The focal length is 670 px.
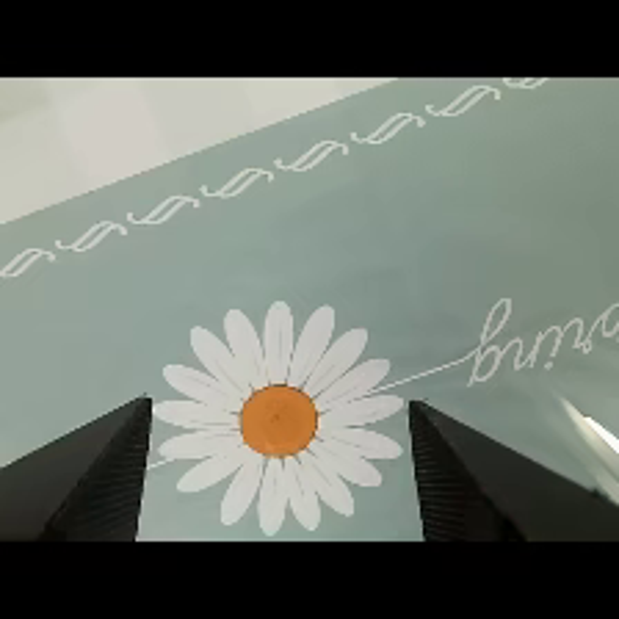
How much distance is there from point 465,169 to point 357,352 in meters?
0.10

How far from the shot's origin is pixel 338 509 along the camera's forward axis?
13.21 inches

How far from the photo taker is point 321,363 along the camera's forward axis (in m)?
0.32

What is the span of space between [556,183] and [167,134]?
176mm

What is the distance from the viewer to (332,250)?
0.998ft

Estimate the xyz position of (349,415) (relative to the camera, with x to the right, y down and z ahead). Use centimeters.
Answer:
(3.0, 4.7, 32.4)

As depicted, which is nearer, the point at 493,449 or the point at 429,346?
the point at 493,449

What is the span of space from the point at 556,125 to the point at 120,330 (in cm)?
21.8

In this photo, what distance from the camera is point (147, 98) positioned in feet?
0.93

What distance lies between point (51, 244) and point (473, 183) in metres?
0.19

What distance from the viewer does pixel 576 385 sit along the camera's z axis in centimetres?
32.6

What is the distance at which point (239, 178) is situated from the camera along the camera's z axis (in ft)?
0.96

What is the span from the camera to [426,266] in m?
0.31

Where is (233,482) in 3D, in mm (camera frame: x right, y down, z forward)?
(-27, 80, 329)

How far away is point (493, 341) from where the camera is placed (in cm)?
31.9

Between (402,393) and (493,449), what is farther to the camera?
(402,393)

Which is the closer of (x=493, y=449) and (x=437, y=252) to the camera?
(x=493, y=449)

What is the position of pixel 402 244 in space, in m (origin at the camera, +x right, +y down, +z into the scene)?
(0.052, -0.035, 0.305)

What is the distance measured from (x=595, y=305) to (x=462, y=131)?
0.349 ft

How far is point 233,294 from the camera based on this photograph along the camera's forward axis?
307 millimetres

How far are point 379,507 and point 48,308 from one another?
0.19 metres
